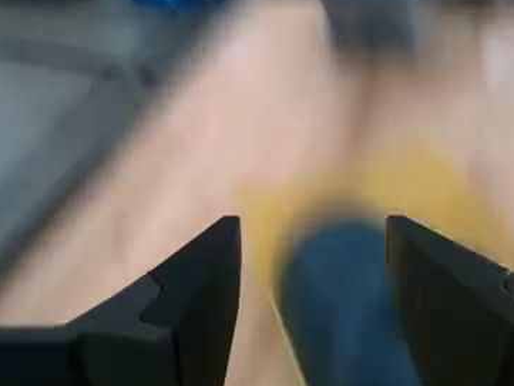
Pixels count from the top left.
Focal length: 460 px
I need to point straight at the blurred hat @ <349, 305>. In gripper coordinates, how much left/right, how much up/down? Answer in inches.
The gripper should go 1.6 inches to the right and 5.7 inches down.
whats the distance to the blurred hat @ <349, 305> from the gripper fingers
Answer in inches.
My estimate: 8.7 inches.
